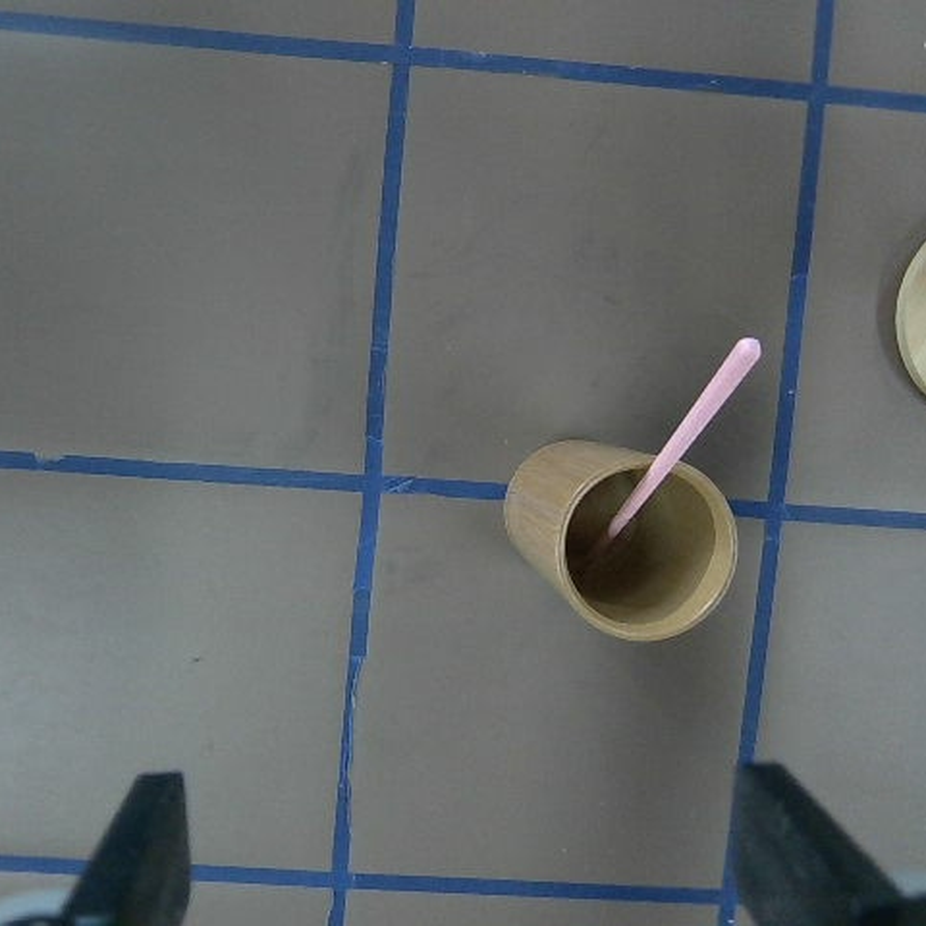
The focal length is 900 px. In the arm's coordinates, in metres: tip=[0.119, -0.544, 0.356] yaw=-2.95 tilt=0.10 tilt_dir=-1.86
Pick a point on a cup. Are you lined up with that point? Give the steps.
Cup: at (664, 573)
Where the gripper would land: (384, 547)
Gap right in the picture ≈ 0.138 m
Gap up in the picture ≈ -0.007 m
Picture right, in the arm's axes = (cos(yaw), sin(yaw)) = (cos(-2.95), sin(-2.95)) = (-0.982, -0.190)
Picture up, in the arm's axes = (-sin(yaw), cos(yaw)) = (0.190, -0.982)
Move = gap right × picture right + gap up × picture up = 0.138 × (-0.982, -0.190) + (-0.007) × (0.190, -0.982) = (-0.137, -0.019) m
Target = tip + move = (0.119, -0.544) + (-0.137, -0.019) = (-0.018, -0.563) m
Length of the move = √((-0.137)² + (-0.019)²) = 0.138 m
Lined up (within 0.02 m)? 0.138 ≥ 0.02, so no
